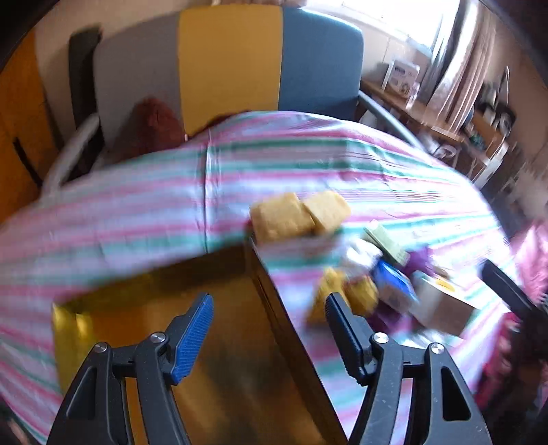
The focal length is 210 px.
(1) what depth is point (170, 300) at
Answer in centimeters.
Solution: Roughly 21.5 cm.
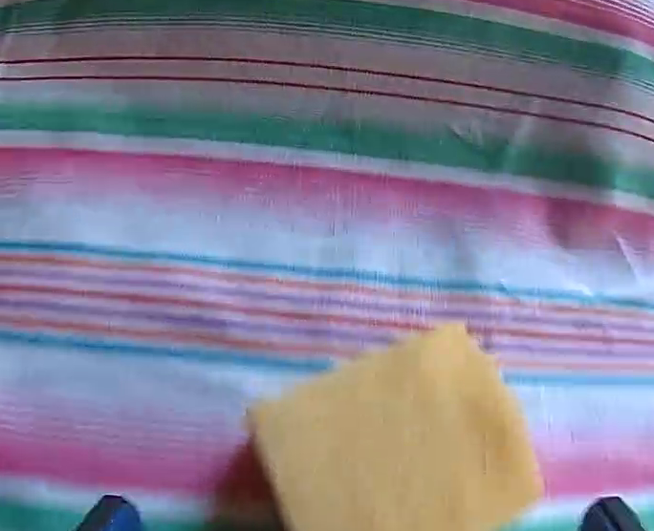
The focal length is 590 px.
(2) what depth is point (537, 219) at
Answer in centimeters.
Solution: Roughly 20.3 cm.
